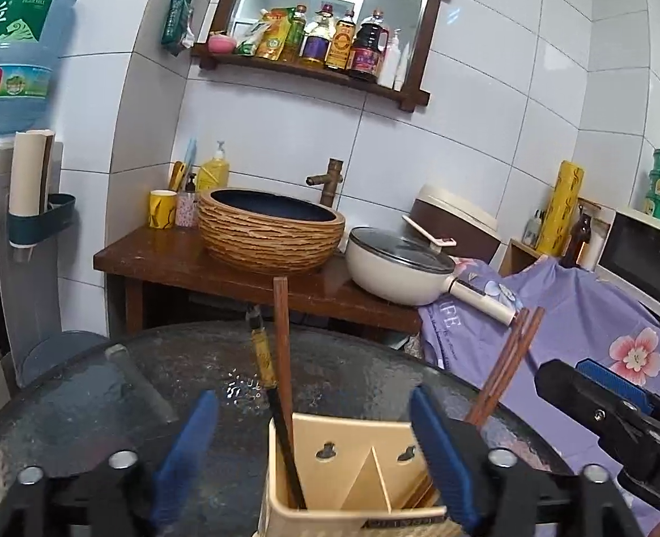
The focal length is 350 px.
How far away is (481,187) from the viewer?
1.174 meters

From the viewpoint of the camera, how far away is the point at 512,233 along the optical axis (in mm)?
1243

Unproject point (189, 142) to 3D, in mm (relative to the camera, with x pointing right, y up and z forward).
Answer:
(-445, 416, 1006)

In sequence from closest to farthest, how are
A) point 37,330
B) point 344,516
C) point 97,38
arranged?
point 344,516 < point 97,38 < point 37,330

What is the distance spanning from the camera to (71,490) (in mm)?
54

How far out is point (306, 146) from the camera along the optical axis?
1089mm

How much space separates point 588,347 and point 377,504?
84.3 centimetres

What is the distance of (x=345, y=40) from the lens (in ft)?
2.957

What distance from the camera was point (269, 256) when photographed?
760 millimetres

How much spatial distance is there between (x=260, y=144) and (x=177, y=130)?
0.962 ft

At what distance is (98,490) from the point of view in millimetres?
54

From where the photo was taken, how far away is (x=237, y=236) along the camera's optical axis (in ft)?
2.428

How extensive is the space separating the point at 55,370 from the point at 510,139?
143.5cm

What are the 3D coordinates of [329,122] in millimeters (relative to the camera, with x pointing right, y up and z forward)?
(2, 479, 1068)

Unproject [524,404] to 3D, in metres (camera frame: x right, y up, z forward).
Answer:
(0.441, -0.293, 0.648)

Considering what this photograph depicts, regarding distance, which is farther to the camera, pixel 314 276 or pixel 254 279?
pixel 314 276

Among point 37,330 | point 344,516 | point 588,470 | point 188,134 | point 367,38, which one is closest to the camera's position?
point 588,470

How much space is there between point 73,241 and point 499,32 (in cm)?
155.1

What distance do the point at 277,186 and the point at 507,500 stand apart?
3.718 ft

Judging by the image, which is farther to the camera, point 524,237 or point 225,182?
point 524,237

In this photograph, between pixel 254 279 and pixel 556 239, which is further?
pixel 556 239

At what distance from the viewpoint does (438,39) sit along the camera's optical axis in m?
0.984

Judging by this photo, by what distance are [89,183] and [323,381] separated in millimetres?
711
